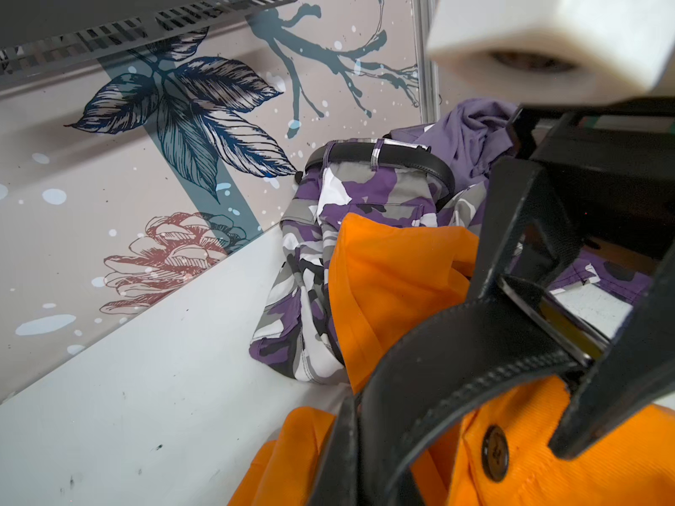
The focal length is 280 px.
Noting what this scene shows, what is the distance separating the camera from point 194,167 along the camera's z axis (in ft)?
1.799

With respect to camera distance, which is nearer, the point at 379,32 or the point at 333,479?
the point at 333,479

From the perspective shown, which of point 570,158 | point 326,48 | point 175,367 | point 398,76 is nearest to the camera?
point 570,158

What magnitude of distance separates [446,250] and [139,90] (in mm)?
515

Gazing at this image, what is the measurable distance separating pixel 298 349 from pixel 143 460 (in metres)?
0.200

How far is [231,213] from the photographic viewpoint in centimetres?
61.5

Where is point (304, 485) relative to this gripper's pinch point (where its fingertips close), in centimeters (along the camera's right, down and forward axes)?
(-3.2, 11.0, 11.8)

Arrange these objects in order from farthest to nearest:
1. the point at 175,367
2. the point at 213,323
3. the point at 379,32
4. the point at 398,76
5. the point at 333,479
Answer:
the point at 398,76 > the point at 379,32 > the point at 213,323 > the point at 175,367 > the point at 333,479

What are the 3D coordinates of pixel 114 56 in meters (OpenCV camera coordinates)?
(-0.322, -0.269, 0.440)

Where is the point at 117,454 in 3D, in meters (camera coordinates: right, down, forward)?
(-0.251, 0.217, 0.356)

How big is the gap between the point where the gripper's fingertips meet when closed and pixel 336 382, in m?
0.234

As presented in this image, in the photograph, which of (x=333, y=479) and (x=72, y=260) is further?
(x=72, y=260)

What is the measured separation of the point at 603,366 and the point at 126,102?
611 millimetres

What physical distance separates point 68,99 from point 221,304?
0.343m

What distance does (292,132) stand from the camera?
63.0cm

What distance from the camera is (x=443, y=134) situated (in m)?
0.522

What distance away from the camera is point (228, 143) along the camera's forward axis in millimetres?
567

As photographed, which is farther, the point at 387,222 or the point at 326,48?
the point at 326,48

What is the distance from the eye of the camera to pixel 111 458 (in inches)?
14.00

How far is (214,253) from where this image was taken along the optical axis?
62.0cm

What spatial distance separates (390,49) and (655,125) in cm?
75.0

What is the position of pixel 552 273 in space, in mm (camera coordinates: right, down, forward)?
(102, 9, 126)

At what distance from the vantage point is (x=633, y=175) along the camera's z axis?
7.4 cm

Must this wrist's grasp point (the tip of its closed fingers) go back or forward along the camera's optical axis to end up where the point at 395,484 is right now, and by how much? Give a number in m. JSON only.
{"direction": "back", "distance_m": 0.035}

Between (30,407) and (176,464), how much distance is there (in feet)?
0.953

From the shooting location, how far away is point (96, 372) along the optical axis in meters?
0.464

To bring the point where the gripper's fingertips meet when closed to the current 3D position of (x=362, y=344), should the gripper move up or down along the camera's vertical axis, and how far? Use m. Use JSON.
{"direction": "down", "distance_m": 0.038}
